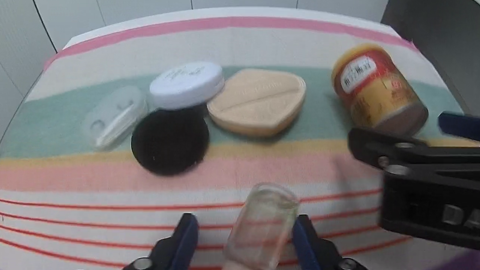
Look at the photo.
Q1. Between the white round compact located at (188,84) and the small bottle located at (271,212), which would min() with key set to pixel x return, the white round compact located at (188,84) or the small bottle located at (271,212)?
A1. the white round compact

Q2. If the photo is rotated 180 degrees, on which side of the white round compact located at (188,84) does the small bottle located at (271,212) appear, left or right?
A2. left

